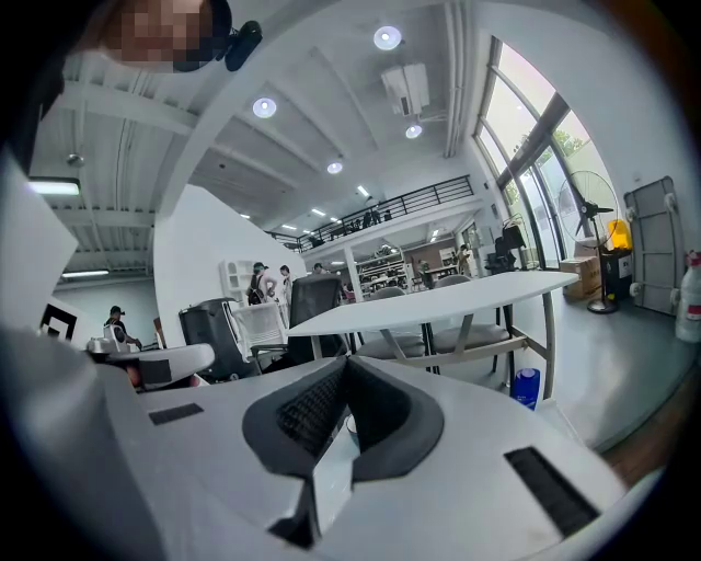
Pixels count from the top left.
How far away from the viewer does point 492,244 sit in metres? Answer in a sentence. I'd say 4.12 m.
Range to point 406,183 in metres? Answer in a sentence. The depth is 5.31 m.
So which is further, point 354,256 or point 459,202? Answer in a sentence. Point 354,256 is further away.
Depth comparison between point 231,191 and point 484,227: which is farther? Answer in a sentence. The farther one is point 231,191.
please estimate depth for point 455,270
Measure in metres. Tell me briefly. Somewhere near 5.05 m.
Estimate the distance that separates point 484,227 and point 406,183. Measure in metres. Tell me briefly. About 3.03 m, straight-line.
